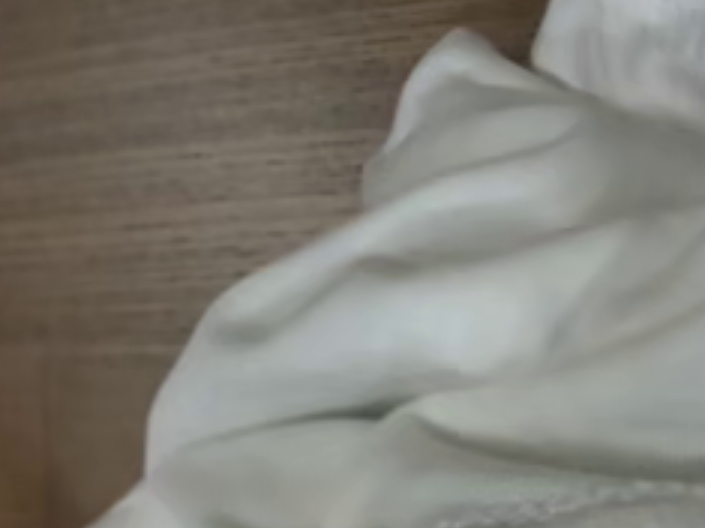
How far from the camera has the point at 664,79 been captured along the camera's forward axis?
0.129m

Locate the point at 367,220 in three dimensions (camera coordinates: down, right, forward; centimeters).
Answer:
(-0.6, 0.2, 13.4)

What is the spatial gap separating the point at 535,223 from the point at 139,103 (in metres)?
0.131

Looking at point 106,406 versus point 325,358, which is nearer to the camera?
point 325,358

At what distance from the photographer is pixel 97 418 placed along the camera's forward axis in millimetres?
233

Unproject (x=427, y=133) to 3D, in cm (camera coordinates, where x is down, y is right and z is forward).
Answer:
(-1.9, 1.1, 14.1)

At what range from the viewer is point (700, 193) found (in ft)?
0.384

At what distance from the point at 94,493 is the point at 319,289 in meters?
0.121

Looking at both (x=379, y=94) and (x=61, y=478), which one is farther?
(x=61, y=478)

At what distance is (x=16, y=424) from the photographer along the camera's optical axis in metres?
0.244

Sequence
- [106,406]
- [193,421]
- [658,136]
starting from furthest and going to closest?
[106,406], [193,421], [658,136]

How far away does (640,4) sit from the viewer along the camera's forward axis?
0.130 m

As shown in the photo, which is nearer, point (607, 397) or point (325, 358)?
point (607, 397)

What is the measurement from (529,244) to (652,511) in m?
0.037

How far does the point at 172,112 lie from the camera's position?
222 millimetres

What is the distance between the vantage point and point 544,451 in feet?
0.359

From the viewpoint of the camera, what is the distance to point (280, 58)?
0.210 m

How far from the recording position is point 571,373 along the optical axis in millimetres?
111

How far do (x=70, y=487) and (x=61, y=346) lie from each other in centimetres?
3.3

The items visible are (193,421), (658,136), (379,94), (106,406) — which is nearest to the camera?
(658,136)

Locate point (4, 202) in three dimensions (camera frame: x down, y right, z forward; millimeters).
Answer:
(-15, -84, 246)

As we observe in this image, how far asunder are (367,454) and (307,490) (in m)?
0.016
